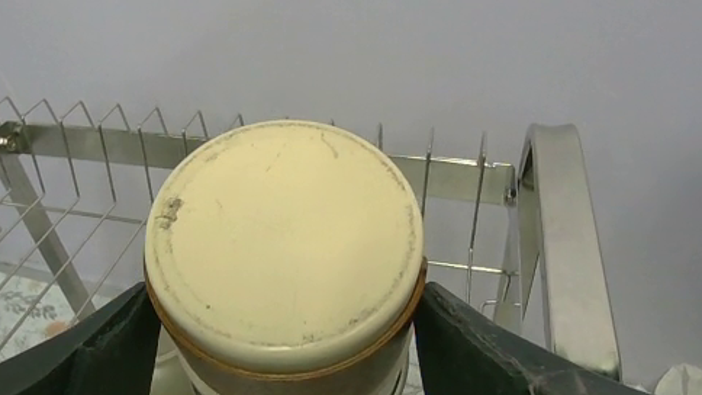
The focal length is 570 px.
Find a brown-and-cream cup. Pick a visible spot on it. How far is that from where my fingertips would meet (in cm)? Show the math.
Where the fingertips would meet: pixel (288, 295), depth ≈ 14.9 cm
Brown-and-cream cup: pixel (286, 247), depth ≈ 12.2 cm
Forward = object depth - fingertip depth = 12.2 - 14.9 = -2.7 cm
Right of the fingertips ≈ 0.0 cm
Down from the fingertips ≈ -1.4 cm
Total distance = √(forward² + right² + down²) = √((-2.7)² + 0.0² + (-1.4)²) = 3.0 cm
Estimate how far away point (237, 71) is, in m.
0.513
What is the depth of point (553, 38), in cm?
41.3
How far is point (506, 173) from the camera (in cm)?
32.6
